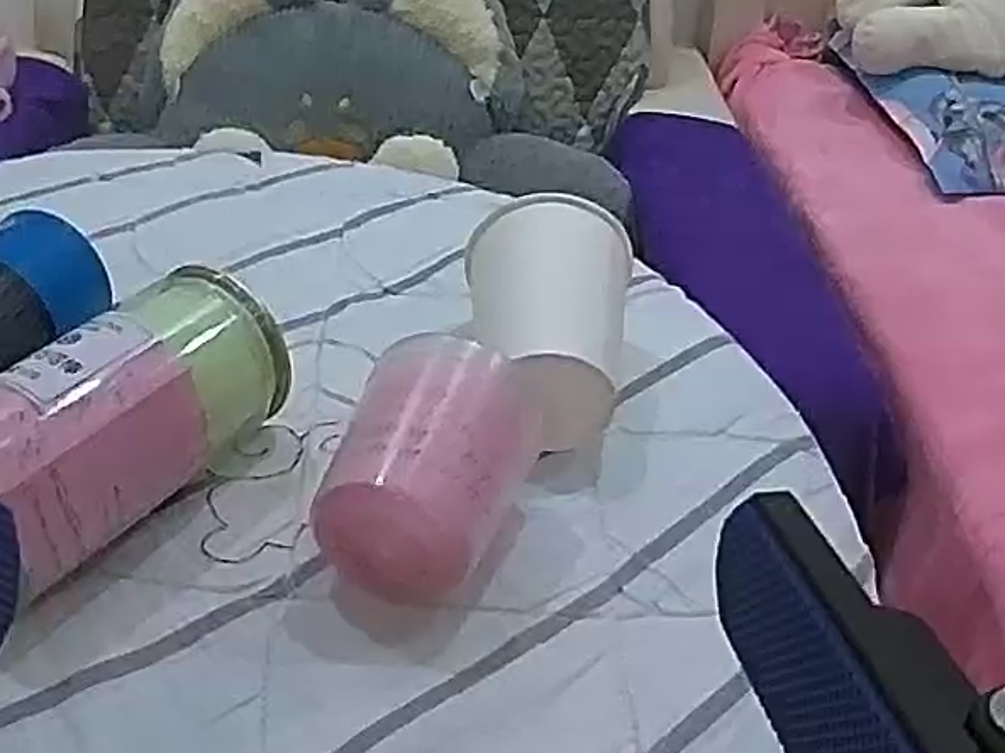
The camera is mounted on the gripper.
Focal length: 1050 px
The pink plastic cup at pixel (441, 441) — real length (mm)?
~84 mm
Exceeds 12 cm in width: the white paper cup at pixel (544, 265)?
no
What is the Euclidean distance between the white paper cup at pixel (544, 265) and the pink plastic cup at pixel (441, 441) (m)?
~0.111 m
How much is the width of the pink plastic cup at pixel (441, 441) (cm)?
~5.4 cm
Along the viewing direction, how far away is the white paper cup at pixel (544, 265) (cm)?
~40.0 cm
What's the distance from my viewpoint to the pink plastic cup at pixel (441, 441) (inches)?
~12.3 in
